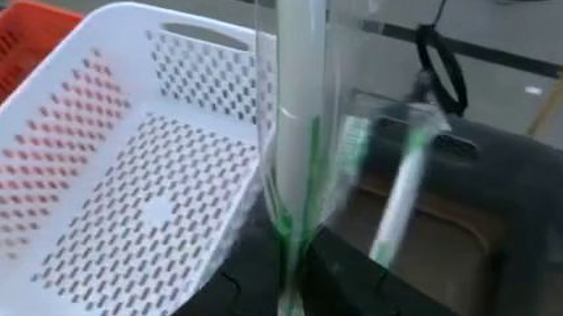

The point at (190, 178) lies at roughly 29 cm from the camera.
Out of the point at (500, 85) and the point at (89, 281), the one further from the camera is the point at (500, 85).
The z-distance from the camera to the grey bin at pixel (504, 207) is 25 cm.
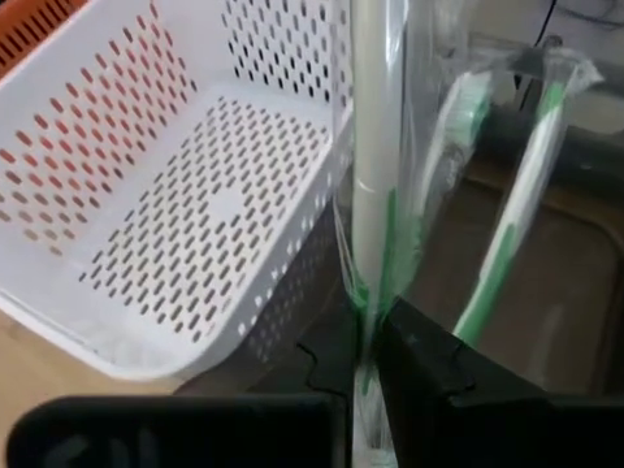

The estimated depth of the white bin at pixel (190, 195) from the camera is 25 cm.
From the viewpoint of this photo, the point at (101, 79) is 22 cm away.
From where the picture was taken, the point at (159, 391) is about 19 cm away.
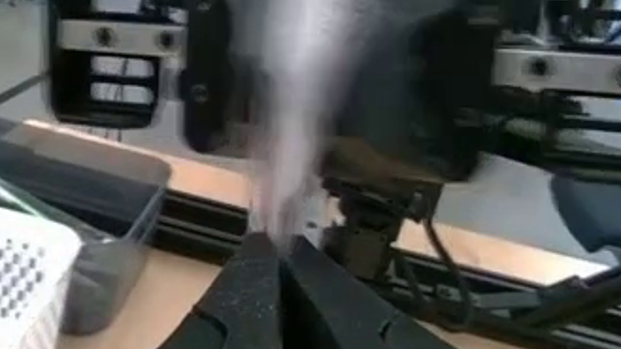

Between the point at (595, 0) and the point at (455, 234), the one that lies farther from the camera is the point at (455, 234).
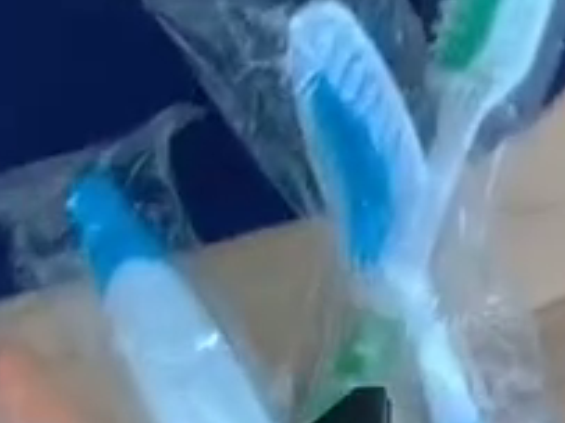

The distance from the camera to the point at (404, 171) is 12 cm.
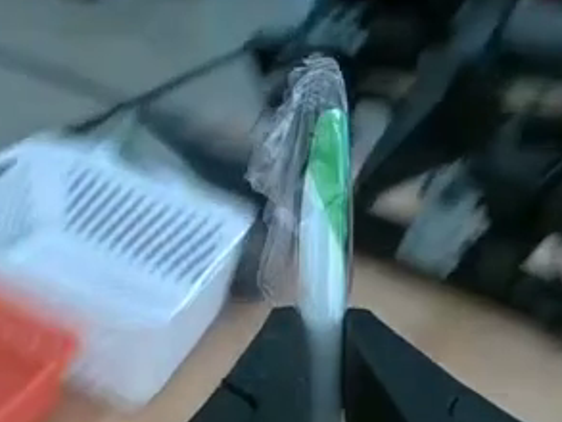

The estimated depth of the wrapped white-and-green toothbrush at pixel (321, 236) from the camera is 11 cm.
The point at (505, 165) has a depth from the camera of 52 cm.
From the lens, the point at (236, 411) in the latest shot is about 7 cm away.
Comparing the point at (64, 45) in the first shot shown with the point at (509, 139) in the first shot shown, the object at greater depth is the point at (64, 45) in the first shot shown.
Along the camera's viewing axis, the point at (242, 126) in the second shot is 27 cm out.
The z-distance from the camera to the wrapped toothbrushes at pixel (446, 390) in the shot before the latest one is 13 cm.
